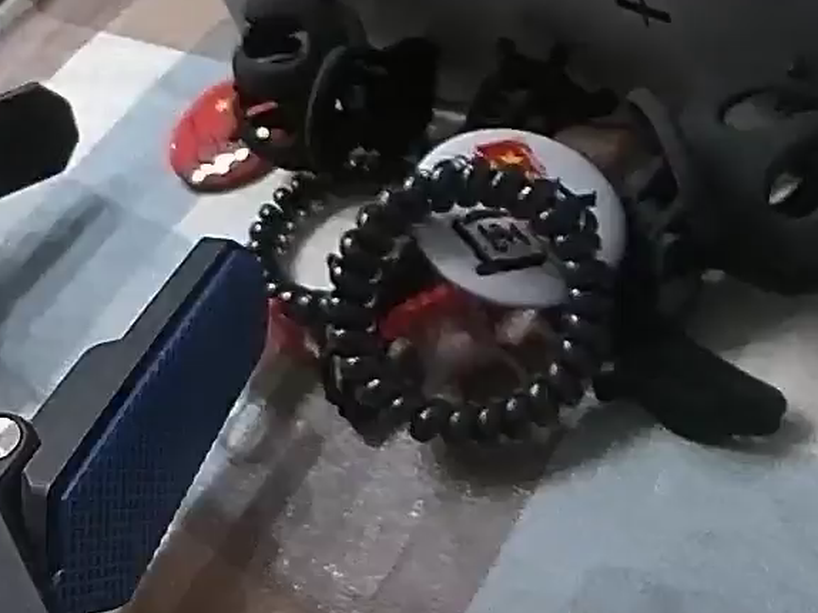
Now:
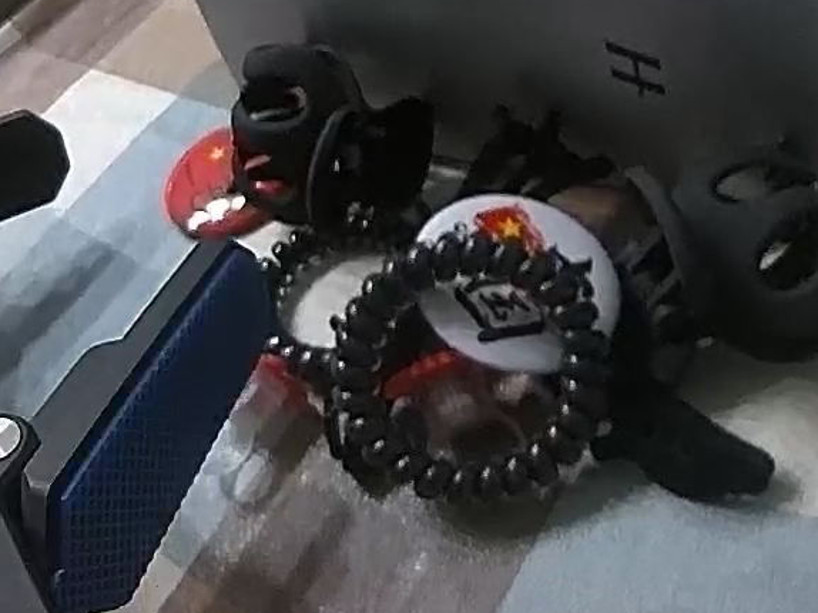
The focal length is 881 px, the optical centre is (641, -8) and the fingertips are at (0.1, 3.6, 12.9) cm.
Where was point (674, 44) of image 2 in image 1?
out of view
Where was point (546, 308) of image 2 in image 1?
[547, 238]
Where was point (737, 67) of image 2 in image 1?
out of view
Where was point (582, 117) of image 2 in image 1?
[587, 49]
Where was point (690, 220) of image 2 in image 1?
[696, 147]
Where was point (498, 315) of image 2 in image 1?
[496, 247]
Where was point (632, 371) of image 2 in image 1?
[638, 311]
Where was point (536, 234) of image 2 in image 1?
[538, 166]
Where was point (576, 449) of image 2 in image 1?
[578, 388]
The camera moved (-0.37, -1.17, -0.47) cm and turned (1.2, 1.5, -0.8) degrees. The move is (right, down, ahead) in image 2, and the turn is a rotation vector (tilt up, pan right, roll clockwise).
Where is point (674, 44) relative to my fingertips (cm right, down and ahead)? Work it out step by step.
Match in image 1: out of view, so can't triangulate
Estimated depth ~ 18.0 cm
Right of the camera = (x - centre x) * depth / focal length = (674 - 641) * 18.0 / 881 = 0.7 cm
Down from the camera = (y - centre y) * depth / focal length = (44 - (-8)) * 18.0 / 881 = 1.1 cm
From the fingertips = (right, down, depth) - fingertips = (0.7, 1.1, 18.0) - (0.1, 3.6, 12.9) = (0.6, -2.5, 5.1) cm
If I closed now, would that point be between the fingertips? no
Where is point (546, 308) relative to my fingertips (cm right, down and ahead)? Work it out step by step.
Match in image 1: (547, 238)
Lens distortion: too large to triangulate
Estimated depth ~ 15.6 cm
Right of the camera ~ -1.8 cm
Down from the camera ~ 5.9 cm
From the fingertips = (right, down, depth) - fingertips = (-1.8, 5.9, 15.6) - (0.1, 3.6, 12.9) = (-1.9, 2.3, 2.7) cm
If I closed now, would that point be between the fingertips? no
